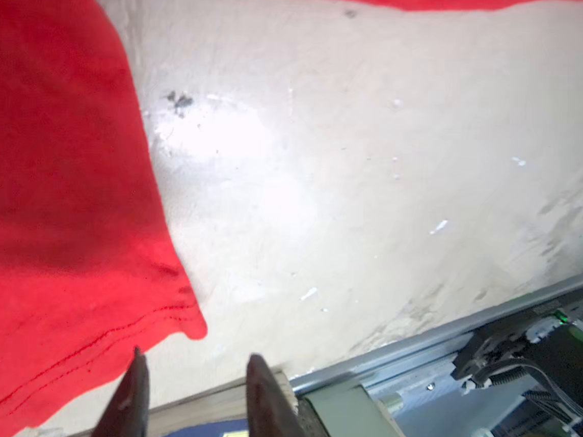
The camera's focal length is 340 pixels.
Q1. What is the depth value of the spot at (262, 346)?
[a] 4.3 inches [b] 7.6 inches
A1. [b] 7.6 inches

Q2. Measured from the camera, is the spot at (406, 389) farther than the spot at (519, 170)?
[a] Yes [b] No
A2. [a] Yes

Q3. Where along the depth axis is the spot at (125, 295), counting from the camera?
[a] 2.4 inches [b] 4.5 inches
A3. [b] 4.5 inches

